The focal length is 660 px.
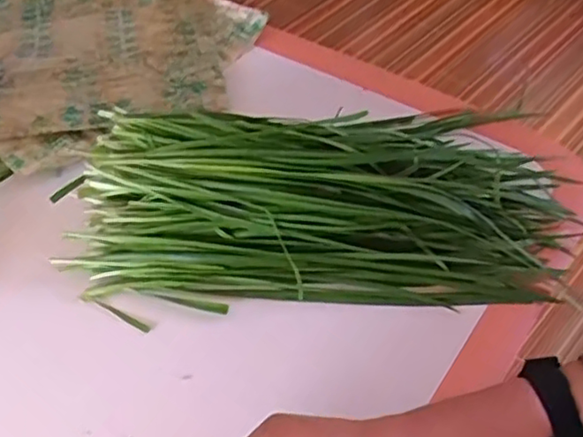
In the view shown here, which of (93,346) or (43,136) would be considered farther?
(43,136)

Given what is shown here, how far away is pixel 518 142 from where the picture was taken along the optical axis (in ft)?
1.908

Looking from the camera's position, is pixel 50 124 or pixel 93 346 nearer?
pixel 93 346

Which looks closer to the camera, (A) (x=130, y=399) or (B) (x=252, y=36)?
(A) (x=130, y=399)

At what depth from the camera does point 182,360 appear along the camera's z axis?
46.4 centimetres

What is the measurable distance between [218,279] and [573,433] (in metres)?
0.257

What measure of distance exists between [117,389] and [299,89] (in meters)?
0.327

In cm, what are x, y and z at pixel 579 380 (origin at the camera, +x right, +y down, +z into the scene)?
(16.6, 9.4, 37.5)

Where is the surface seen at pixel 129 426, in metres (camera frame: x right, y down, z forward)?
(-0.104, 0.135, 0.439)

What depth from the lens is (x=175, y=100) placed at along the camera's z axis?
2.011 feet

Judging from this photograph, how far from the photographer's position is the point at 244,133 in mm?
507

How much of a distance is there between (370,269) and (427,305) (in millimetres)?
48

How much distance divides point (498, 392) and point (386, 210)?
0.152 m

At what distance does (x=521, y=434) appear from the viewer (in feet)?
1.200

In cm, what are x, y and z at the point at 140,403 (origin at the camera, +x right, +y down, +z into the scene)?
(-10.0, 12.2, 44.8)

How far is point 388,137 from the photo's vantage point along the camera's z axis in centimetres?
52.1

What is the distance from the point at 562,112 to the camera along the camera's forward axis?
2.325 meters

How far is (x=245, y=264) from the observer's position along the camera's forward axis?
48.7cm

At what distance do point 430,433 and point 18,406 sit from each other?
273 millimetres

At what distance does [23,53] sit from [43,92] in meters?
0.084

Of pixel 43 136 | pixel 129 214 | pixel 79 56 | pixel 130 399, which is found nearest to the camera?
pixel 130 399

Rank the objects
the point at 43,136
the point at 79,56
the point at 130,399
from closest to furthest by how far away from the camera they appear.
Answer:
the point at 130,399 < the point at 43,136 < the point at 79,56

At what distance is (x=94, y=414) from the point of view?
1.462 feet
